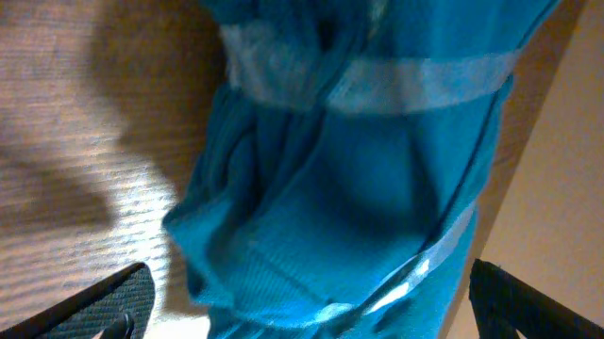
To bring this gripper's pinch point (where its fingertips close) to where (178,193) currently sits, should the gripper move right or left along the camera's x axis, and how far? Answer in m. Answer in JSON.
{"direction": "left", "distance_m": 0.044}

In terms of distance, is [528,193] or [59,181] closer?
[59,181]

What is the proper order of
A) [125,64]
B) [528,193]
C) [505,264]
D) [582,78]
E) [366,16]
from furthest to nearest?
[505,264] → [528,193] → [582,78] → [125,64] → [366,16]

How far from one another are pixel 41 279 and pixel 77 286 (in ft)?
0.035

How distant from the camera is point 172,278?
0.407ft

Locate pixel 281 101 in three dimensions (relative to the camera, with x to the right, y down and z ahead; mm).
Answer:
(-4, -16, 72)

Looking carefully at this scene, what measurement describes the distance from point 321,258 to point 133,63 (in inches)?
3.02

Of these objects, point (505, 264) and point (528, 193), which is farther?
point (505, 264)

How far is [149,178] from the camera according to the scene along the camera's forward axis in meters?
0.104

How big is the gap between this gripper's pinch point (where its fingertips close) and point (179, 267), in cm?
5.7

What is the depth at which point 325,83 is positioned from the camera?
6.9cm

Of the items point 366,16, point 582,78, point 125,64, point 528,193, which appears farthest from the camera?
point 528,193

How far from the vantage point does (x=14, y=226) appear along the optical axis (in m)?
0.088

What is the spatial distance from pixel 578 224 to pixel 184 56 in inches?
13.01

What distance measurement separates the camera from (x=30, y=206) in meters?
0.088

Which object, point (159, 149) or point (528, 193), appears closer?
point (159, 149)

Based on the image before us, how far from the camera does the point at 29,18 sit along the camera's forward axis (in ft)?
0.241

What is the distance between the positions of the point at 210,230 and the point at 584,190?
313mm

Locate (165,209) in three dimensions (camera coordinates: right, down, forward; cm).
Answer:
(-4.8, 1.5, 11.1)

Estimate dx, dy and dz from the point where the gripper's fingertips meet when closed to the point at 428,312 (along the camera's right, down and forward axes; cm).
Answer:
(4.9, 1.9, 2.0)

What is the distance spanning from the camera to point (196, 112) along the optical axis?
0.104 meters

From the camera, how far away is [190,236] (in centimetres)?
7.7

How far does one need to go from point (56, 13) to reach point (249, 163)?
61mm

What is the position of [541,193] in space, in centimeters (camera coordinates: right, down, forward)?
(22.0, 2.3, 27.6)

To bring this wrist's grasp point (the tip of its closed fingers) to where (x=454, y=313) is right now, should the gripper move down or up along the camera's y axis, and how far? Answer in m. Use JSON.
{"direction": "down", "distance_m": 0.136}

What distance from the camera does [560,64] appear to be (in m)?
0.248
